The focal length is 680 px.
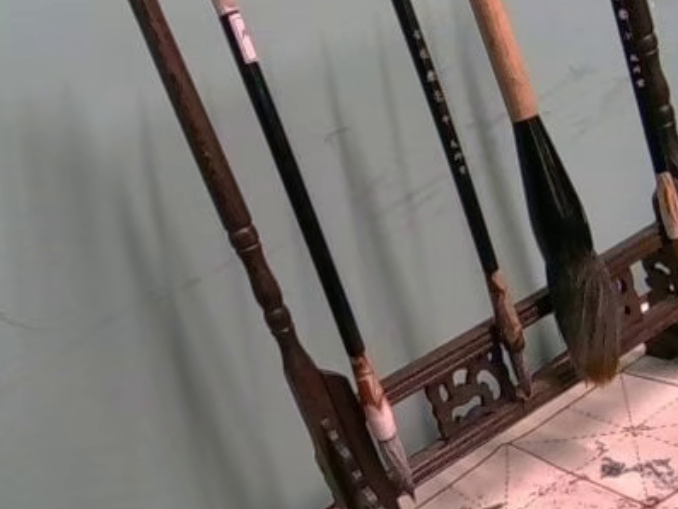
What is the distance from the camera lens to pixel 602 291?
1.369 feet

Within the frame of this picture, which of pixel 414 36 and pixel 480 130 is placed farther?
pixel 480 130

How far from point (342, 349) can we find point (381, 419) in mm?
158

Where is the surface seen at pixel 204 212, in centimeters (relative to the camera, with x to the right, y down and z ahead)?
(-9.9, -3.1, 48.5)

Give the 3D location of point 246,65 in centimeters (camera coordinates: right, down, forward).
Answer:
(-5.0, -10.1, 35.8)

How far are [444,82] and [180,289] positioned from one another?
274mm

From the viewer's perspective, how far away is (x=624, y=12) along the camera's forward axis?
1.408ft

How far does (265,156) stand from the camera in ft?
1.629

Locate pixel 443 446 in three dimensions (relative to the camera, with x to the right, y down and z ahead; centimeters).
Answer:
(6.1, 11.5, 41.1)

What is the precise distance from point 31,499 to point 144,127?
278mm

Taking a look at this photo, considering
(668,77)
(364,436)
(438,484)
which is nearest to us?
(364,436)

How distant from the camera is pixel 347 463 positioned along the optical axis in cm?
37.2

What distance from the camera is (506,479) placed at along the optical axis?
19.00 inches

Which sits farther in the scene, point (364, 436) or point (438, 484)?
point (438, 484)

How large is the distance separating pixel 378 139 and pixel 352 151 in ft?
0.079

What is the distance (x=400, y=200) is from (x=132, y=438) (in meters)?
0.278

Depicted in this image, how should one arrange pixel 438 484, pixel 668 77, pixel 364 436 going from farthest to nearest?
pixel 668 77 > pixel 438 484 > pixel 364 436

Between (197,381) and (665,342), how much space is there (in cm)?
35.6

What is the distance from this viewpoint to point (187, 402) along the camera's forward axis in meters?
0.496

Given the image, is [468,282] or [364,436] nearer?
[364,436]

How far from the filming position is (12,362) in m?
0.441

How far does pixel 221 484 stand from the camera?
0.513m

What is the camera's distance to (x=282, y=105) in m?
0.504
